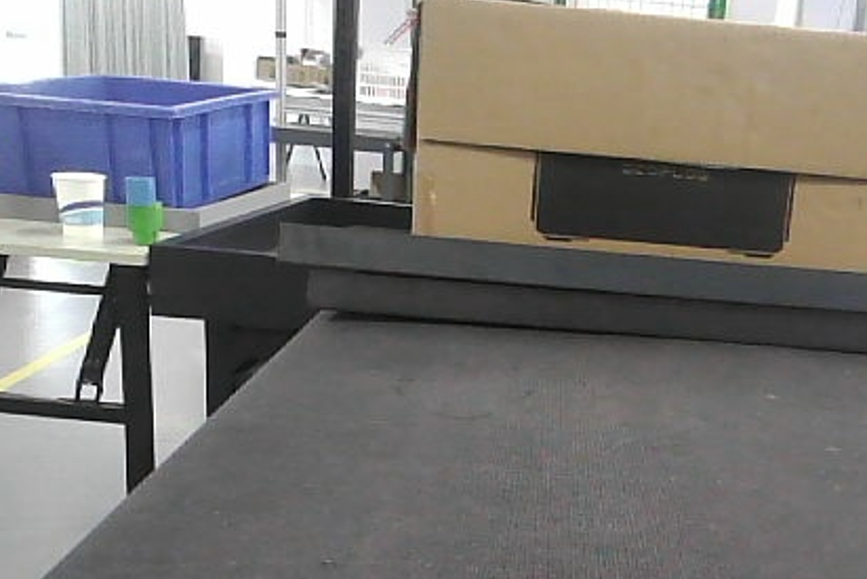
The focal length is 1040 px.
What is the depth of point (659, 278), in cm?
94.6
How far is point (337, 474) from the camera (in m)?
0.612
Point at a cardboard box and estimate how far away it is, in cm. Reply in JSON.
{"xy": [619, 131], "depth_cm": 93.7}
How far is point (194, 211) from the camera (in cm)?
149.4
